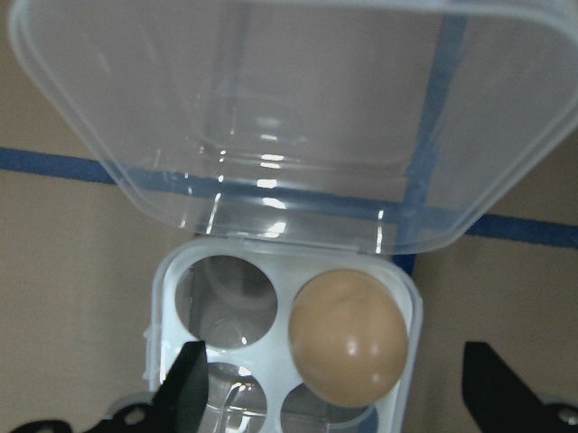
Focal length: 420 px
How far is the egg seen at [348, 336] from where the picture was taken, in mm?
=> About 133 millimeters.
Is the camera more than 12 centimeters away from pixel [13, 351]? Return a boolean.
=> True
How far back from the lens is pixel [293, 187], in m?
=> About 0.185 meters.
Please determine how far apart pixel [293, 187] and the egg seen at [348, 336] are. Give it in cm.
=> About 7.5 centimeters.
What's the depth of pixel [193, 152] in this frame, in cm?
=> About 18.4 centimeters.
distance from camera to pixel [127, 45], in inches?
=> About 6.9 inches.
